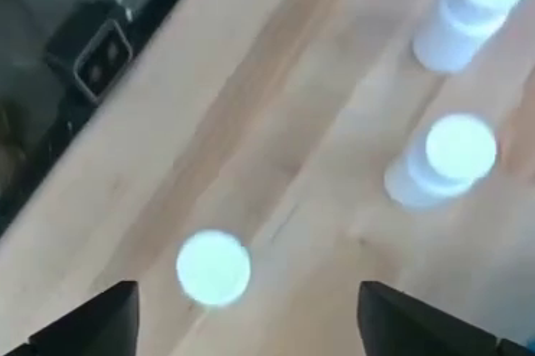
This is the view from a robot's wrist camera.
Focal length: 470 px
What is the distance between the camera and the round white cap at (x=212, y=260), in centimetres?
23.6 centimetres
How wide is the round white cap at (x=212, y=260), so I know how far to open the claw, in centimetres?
3.7 centimetres
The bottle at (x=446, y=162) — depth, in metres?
0.236 metres
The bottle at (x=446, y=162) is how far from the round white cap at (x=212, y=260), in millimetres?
128 millimetres
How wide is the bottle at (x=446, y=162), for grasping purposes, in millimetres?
37 millimetres
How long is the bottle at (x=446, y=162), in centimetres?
6.8 centimetres
